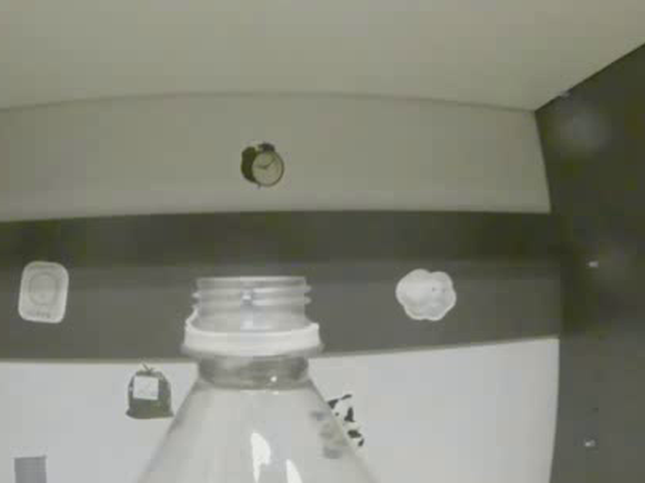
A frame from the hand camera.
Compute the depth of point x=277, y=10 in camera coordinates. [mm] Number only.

265

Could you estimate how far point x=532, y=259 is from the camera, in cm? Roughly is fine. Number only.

40

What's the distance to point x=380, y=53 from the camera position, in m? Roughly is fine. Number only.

0.32

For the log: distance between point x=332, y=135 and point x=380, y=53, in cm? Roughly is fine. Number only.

8

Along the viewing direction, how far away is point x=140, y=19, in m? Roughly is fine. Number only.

0.26

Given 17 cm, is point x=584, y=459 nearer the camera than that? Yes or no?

no

